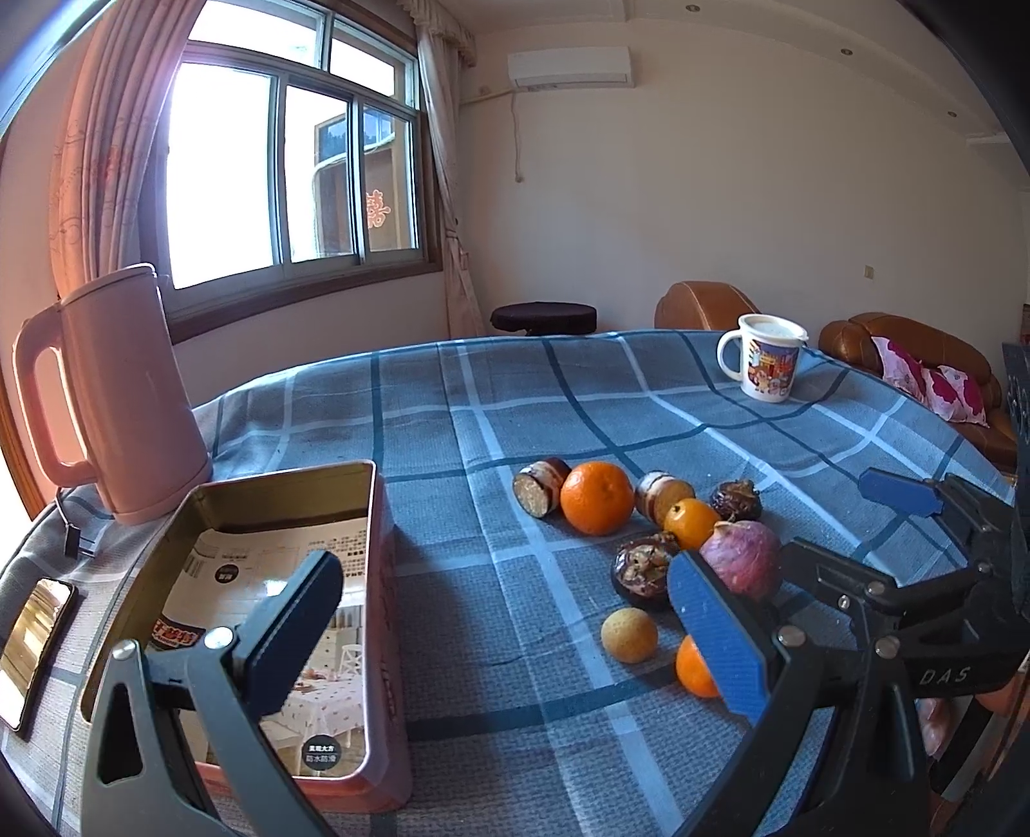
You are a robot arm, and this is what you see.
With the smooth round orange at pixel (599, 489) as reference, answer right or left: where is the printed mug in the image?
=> right
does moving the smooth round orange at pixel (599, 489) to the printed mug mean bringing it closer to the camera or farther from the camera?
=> farther
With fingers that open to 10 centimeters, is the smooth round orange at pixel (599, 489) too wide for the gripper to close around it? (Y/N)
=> N
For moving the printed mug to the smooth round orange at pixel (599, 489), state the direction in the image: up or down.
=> down
